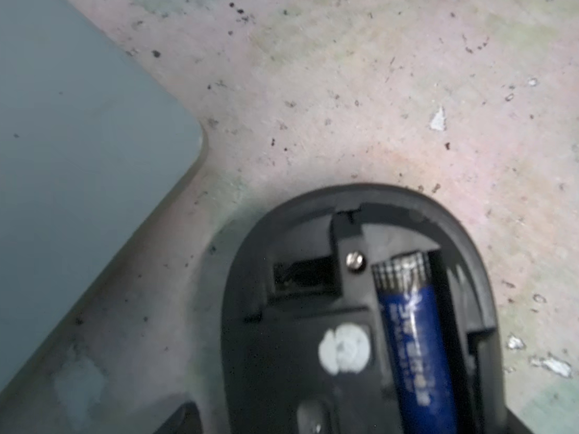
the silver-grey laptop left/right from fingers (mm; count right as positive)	-91
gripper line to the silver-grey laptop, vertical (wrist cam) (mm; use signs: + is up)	58
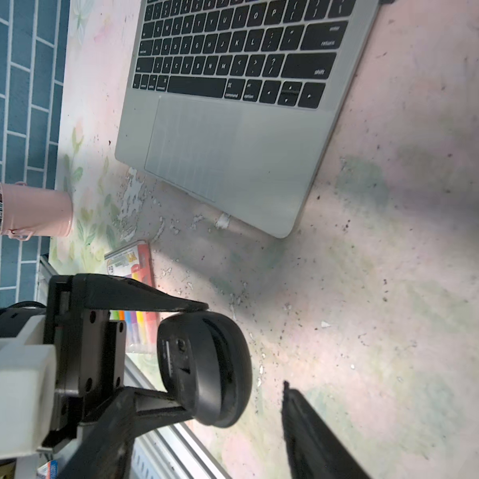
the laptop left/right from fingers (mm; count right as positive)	35
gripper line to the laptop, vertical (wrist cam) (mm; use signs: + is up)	113
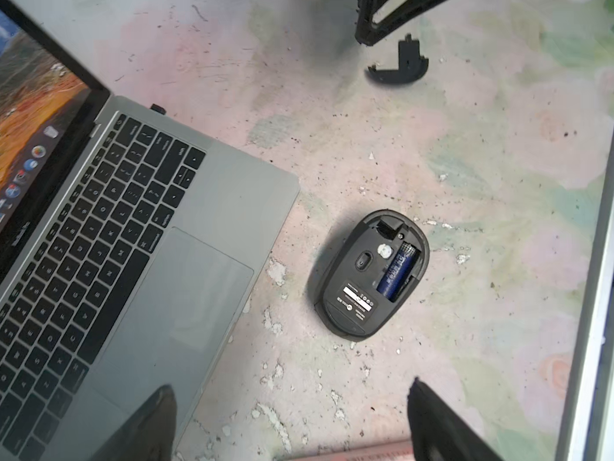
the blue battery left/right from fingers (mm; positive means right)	82
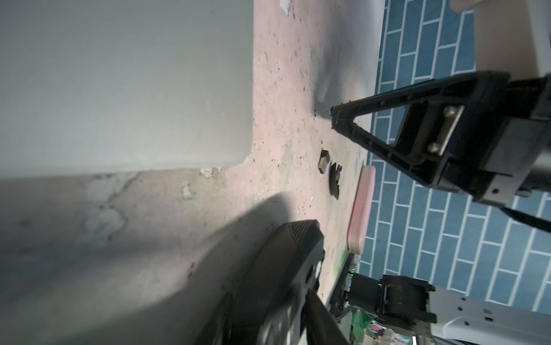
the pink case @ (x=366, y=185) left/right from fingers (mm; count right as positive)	226
